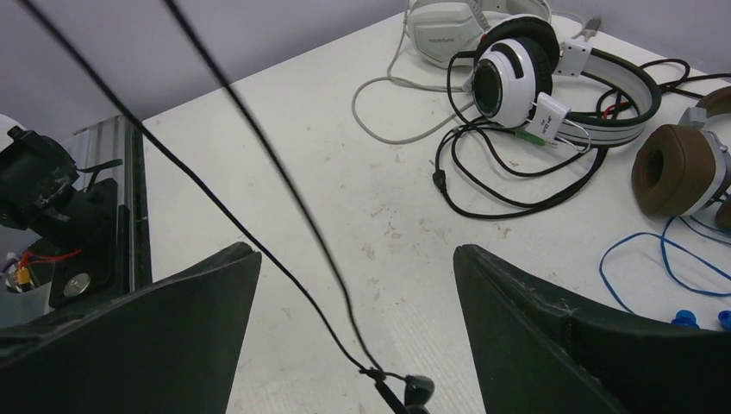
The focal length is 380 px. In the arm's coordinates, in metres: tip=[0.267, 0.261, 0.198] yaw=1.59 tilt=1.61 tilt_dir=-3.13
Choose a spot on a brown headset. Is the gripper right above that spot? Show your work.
Brown headset: at (676, 168)
Going straight down, the gripper lands at: (404, 395)
Gap right in the image ≈ 0.244 m
Gap up in the image ≈ 0.142 m
Image right, in the arm's axes = (cos(yaw), sin(yaw)) = (cos(1.59), sin(1.59)) = (-0.019, 1.000)
Image up, in the arm's axes = (-sin(yaw), cos(yaw)) = (-1.000, -0.019)
Move = gap right × image right + gap up × image up = 0.244 × (-0.019, 1.000) + 0.142 × (-1.000, -0.019) = (-0.147, 0.241) m
Target = tip + move = (0.267, 0.261) + (-0.147, 0.241) = (0.120, 0.502) m
Length of the move = √((-0.147)² + 0.241²) = 0.282 m
Lined up (within 0.02 m)? 0.282 ≥ 0.02, so no
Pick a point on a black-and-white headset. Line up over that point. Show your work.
Black-and-white headset: at (526, 73)
Going straight down, the gripper lands at: (404, 395)
Gap right in the image ≈ 0.157 m
Gap up in the image ≈ 0.274 m
Image right, in the arm's axes = (cos(yaw), sin(yaw)) = (cos(1.59), sin(1.59)) = (-0.019, 1.000)
Image up, in the arm's axes = (-sin(yaw), cos(yaw)) = (-1.000, -0.019)
Move = gap right × image right + gap up × image up = 0.157 × (-0.019, 1.000) + 0.274 × (-1.000, -0.019) = (-0.277, 0.152) m
Target = tip + move = (0.267, 0.261) + (-0.277, 0.152) = (-0.010, 0.413) m
Length of the move = √((-0.277)² + 0.152²) = 0.316 m
Already lined up (within 0.02 m)? 0.316 ≥ 0.02, so no
